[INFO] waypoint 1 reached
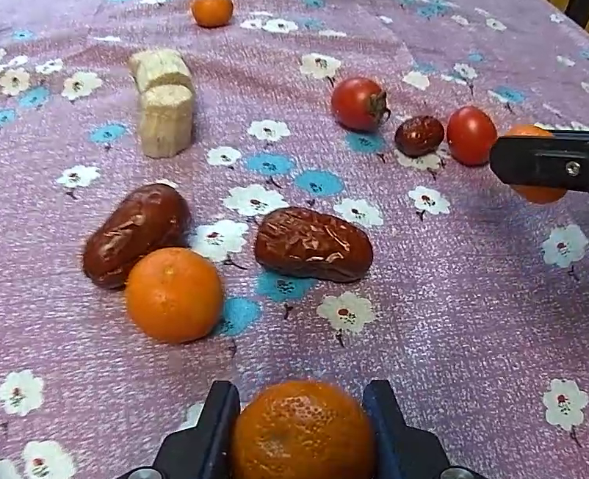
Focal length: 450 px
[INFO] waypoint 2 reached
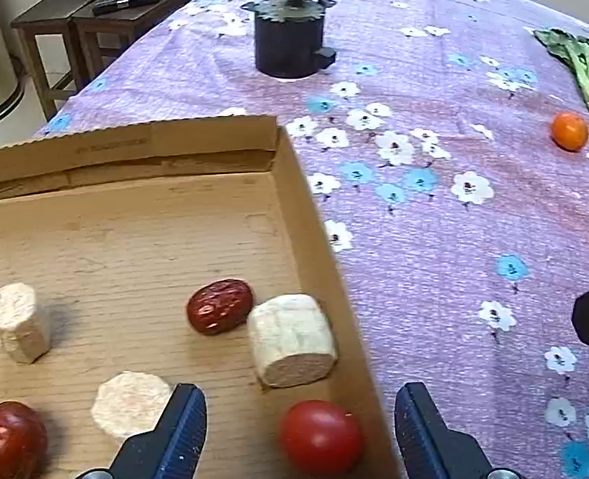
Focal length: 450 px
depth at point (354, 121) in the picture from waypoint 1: 239 mm
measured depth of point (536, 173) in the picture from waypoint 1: 143 mm
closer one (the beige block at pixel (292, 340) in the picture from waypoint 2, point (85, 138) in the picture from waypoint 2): the beige block at pixel (292, 340) in the picture from waypoint 2
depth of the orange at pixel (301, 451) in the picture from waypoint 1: 90 mm
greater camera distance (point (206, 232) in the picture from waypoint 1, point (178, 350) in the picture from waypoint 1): point (206, 232) in the picture from waypoint 1
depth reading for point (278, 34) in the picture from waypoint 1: 325 mm
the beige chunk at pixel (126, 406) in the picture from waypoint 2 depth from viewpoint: 152 mm
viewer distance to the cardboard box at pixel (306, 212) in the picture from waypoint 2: 225 mm
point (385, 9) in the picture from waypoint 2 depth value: 467 mm
